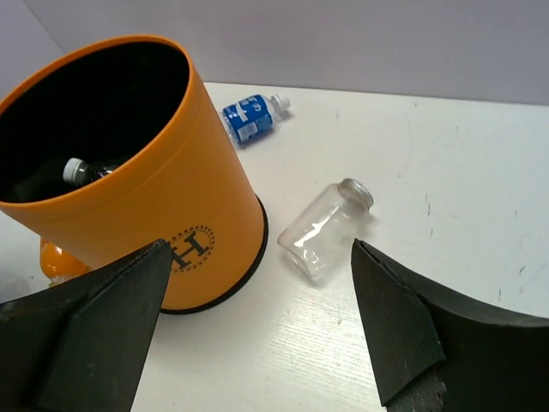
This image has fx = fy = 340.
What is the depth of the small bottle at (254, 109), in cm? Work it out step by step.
True size ≈ 6.4 cm
Opposite edges: (248, 97), (265, 131)
Size in the image = √((265 − 248)² + (131 − 97)²) = 38 px
Depth = focal length × true size / size in the image = 340 × 6.4 / 38 = 57.3 cm
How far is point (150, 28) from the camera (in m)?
0.66
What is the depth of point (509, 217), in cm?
43.3
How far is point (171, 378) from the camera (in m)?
0.41
